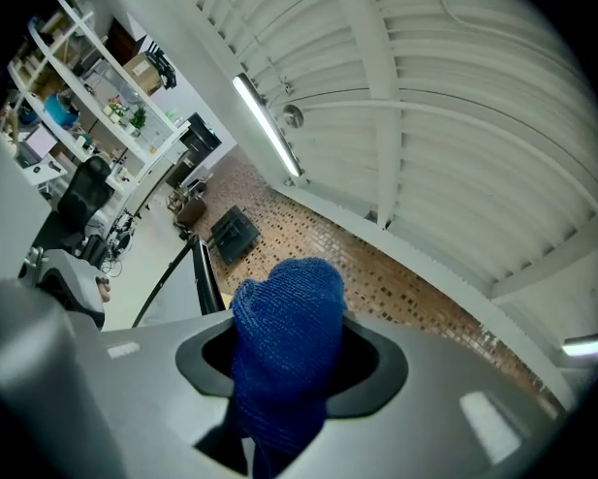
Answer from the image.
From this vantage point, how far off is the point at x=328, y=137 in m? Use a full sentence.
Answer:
The z-distance from the camera to the point at x=328, y=137 is 1.24 metres.
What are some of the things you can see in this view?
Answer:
Blue fabric item, office chair, white shelves, brick wall, ceiling lights
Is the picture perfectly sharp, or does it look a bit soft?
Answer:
A bit soft
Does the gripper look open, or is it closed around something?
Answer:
Appears closed around blue fabric
